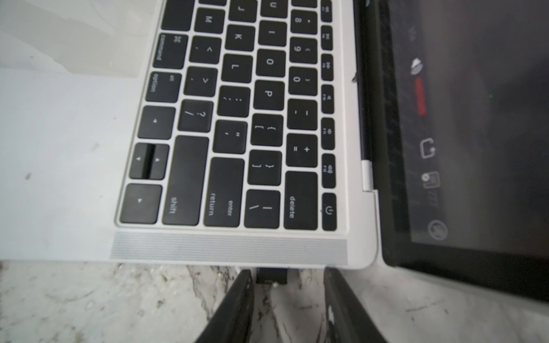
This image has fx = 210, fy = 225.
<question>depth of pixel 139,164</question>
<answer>10.5 centimeters</answer>
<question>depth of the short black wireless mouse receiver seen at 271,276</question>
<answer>9.7 centimeters</answer>
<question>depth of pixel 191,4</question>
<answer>12.3 centimeters</answer>
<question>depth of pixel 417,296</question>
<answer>9.9 centimeters</answer>
